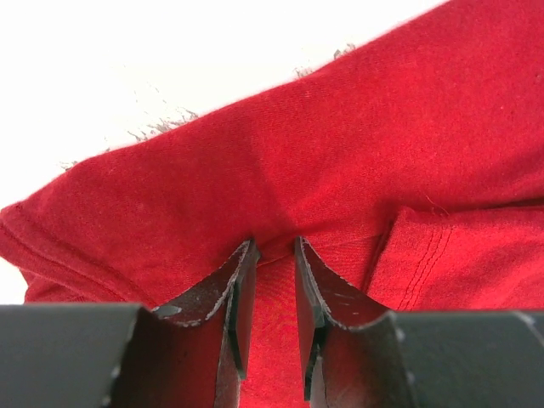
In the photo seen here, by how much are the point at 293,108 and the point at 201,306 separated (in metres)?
0.081

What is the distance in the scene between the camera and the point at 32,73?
121 mm

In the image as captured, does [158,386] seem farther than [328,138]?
No

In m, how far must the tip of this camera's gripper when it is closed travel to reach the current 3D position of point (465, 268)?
0.092

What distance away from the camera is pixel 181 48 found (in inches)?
4.75

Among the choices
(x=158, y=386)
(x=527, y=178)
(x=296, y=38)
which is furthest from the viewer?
(x=527, y=178)

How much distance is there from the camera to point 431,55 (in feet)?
0.405

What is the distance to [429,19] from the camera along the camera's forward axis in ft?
0.391

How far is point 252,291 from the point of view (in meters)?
0.148

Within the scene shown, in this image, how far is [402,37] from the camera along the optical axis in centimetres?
12.1

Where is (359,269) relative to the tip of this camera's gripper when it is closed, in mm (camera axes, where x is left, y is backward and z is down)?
(-41, -9, 12)

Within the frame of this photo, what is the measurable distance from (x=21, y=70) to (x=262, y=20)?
8.9cm

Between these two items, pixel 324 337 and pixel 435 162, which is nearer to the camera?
pixel 324 337

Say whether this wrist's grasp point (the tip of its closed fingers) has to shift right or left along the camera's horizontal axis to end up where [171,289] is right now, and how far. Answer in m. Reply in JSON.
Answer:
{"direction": "left", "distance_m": 0.046}

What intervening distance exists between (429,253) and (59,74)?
6.58 inches

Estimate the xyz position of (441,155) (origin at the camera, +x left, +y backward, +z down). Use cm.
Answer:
(-6.9, -13.9, -2.1)

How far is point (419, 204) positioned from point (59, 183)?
148 mm

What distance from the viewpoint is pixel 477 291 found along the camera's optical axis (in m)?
0.159

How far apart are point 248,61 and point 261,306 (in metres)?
0.108

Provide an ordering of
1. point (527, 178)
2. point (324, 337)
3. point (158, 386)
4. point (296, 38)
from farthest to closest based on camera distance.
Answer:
point (527, 178) > point (296, 38) > point (324, 337) > point (158, 386)

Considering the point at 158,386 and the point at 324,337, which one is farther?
the point at 324,337

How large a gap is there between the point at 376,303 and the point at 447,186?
0.285 ft

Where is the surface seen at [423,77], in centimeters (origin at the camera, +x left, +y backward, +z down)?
(-5.6, -12.7, -4.9)

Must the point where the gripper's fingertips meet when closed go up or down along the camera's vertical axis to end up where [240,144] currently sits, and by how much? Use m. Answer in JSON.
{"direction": "up", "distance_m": 0.042}

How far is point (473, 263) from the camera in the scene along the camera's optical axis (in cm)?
15.6

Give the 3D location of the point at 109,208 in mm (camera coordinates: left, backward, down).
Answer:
(65, -129, 1)

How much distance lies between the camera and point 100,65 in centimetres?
12.1
